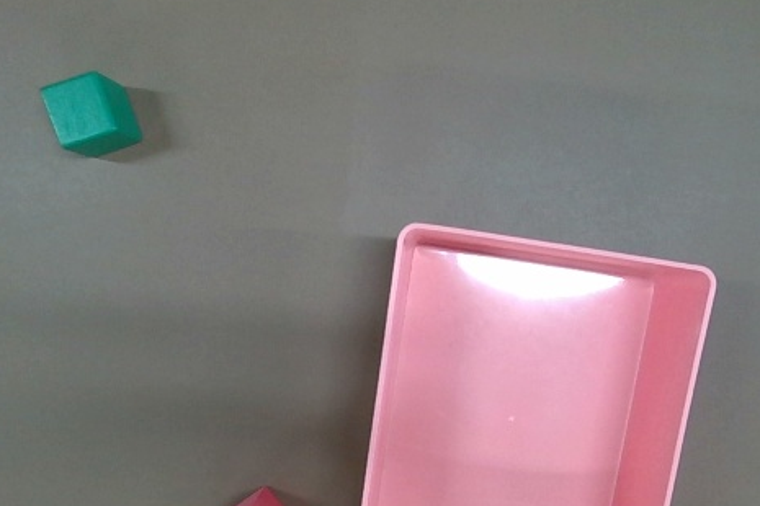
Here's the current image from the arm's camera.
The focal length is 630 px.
the green cube seen at (x=89, y=105) depth estimate (centimetres) ... 50.0
viewer distance to the pink tray seen at (x=540, y=361) (centimetres) ... 57.6
required jaw opening for the green cube seen at (x=89, y=105) (centimetres) ... 6.3
